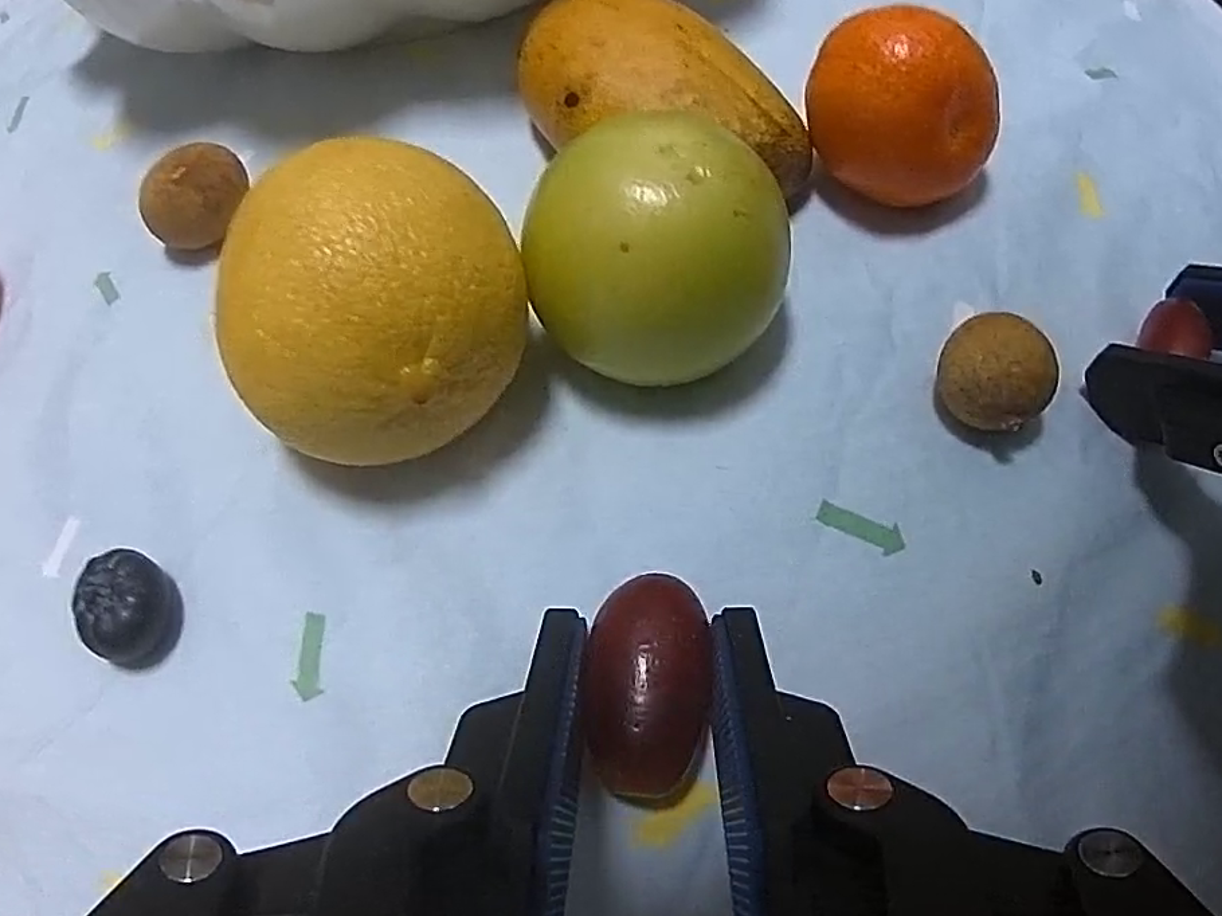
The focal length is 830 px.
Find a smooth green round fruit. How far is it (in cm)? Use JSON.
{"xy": [653, 223], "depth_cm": 12.4}
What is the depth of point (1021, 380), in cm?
13.5
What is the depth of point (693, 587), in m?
0.134
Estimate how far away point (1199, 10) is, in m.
0.224
